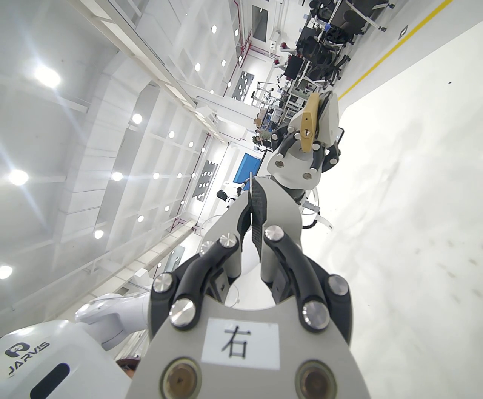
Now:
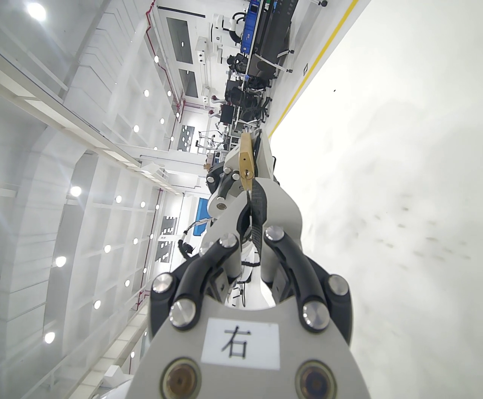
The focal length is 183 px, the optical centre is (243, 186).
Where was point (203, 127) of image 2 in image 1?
[263, 77]
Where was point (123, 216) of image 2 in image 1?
[172, 152]
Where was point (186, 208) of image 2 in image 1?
[228, 158]
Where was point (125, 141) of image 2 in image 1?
[186, 79]
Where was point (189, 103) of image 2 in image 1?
[255, 47]
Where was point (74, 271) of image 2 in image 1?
[127, 187]
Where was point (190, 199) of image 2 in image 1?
[234, 150]
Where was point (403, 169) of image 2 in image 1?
out of view
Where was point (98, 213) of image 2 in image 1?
[152, 144]
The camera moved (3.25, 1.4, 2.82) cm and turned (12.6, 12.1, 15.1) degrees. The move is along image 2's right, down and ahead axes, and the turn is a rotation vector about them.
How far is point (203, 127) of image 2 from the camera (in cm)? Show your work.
Match in image 1: (263, 77)
Lens distortion: small
Without the rotation = (263, 77) rotated by (-12.6, -12.1, -15.1) degrees = (203, 128)
Disparity in y = 128 - 127 = 1 px, too small to triangulate
Depth ≈ 640.0 cm
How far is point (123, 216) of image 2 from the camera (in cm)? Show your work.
Match in image 1: (172, 152)
Lens distortion: too large to triangulate
Depth ≈ 453.8 cm
